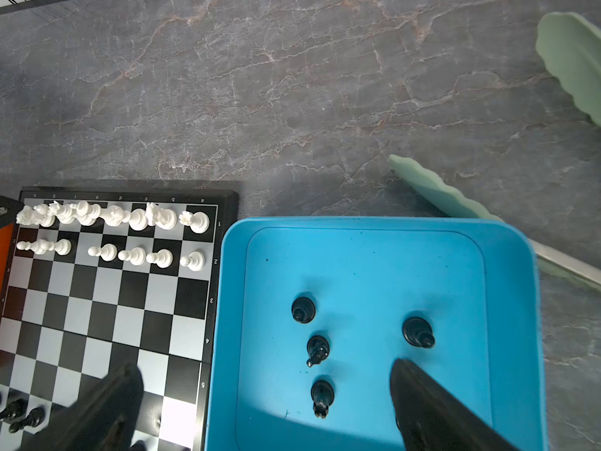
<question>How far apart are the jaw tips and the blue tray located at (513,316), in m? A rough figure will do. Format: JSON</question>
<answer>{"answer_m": 0.15}</answer>
